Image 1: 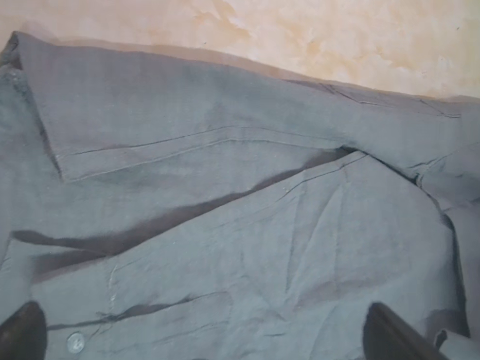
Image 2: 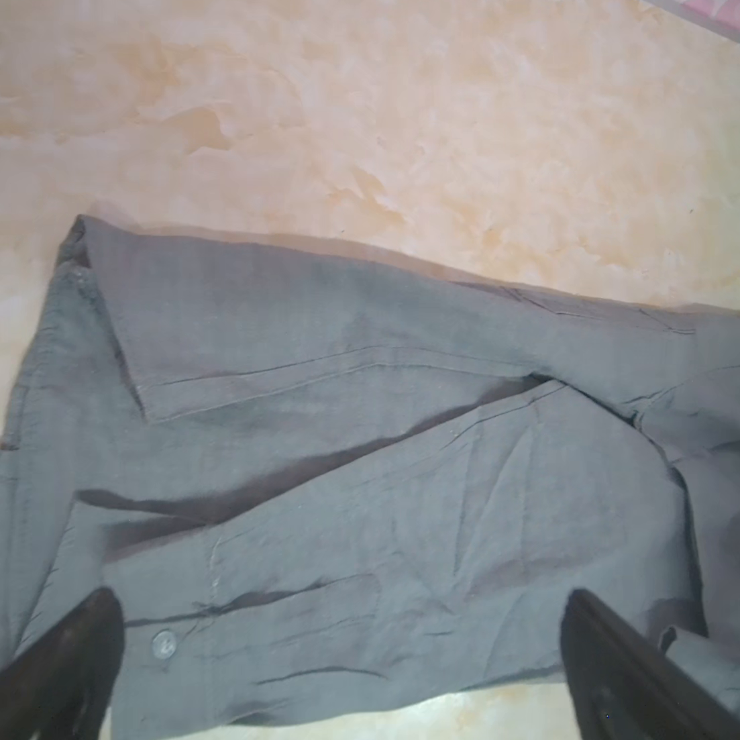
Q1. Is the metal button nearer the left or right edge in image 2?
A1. left

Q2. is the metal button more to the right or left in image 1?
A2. left

